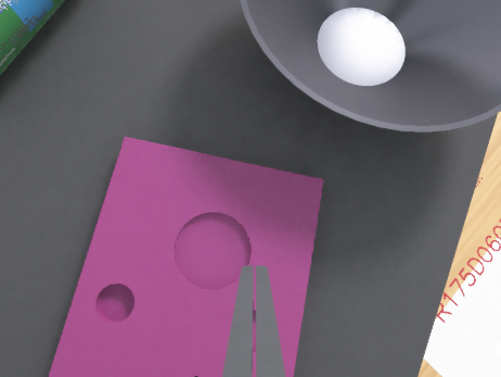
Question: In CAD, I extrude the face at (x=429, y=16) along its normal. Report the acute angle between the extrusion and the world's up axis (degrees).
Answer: 43°.

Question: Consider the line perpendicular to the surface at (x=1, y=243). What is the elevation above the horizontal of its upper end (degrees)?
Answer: 90°.

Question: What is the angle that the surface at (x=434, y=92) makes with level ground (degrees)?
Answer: 44°.

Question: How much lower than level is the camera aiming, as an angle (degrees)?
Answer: 75°.

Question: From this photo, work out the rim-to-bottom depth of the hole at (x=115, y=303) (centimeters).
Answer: 0.6 cm.

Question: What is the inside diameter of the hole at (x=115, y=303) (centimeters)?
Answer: 1.9 cm.

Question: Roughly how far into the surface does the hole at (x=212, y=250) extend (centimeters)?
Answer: 0.3 cm.

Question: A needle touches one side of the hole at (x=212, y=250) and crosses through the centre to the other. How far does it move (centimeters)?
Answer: 4.0 cm.

